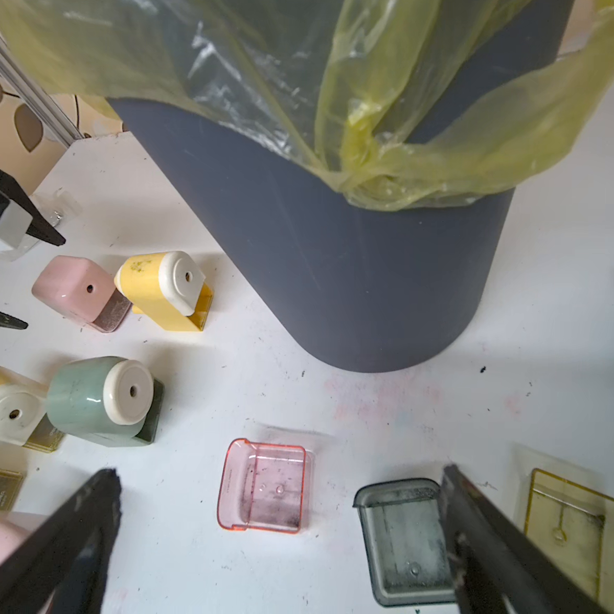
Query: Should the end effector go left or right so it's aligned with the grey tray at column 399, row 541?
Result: Looks like right.
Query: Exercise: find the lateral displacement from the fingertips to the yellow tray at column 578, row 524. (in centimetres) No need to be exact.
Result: 17 centimeters to the right, roughly.
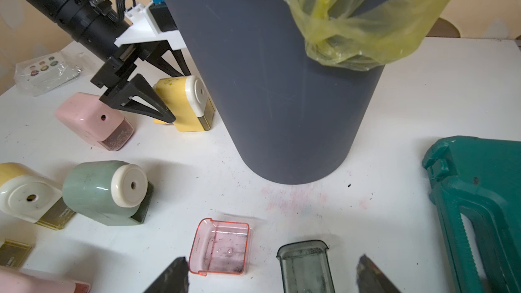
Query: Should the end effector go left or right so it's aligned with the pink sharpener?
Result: Looks like left.
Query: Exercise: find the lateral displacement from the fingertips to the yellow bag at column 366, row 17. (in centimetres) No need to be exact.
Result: 5 centimeters to the right, roughly.
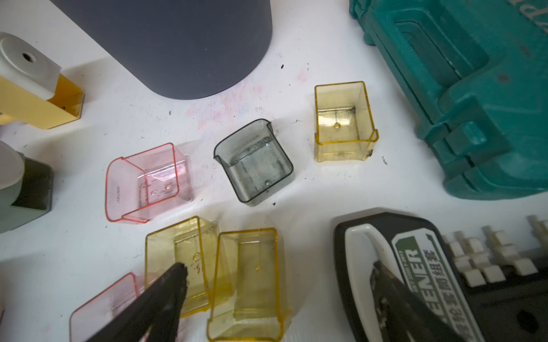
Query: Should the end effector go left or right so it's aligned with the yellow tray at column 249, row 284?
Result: Looks like left.
